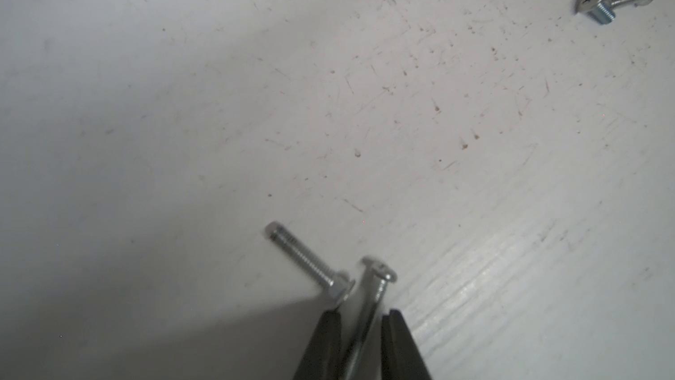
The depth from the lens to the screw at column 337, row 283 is 4 inches.
